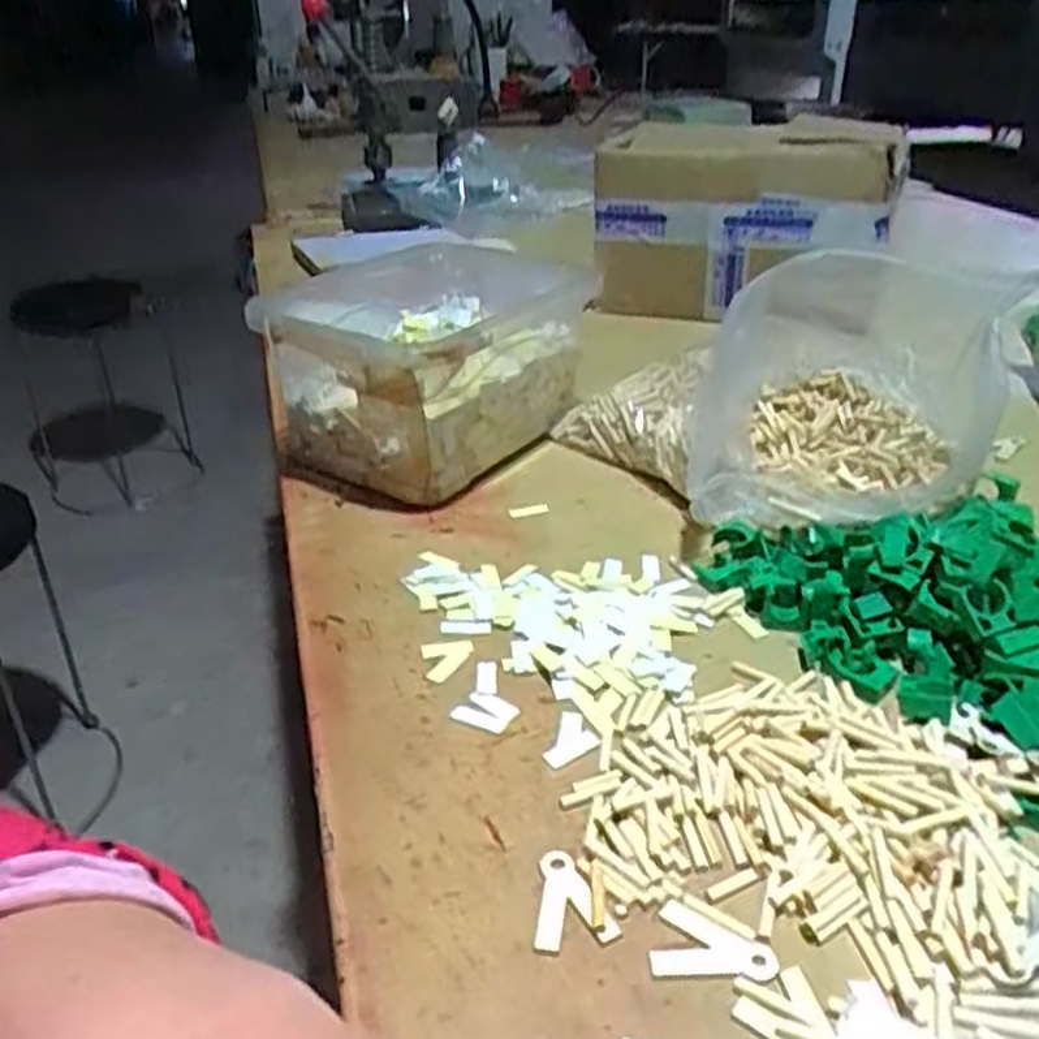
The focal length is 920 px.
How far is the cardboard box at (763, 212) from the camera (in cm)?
101.1
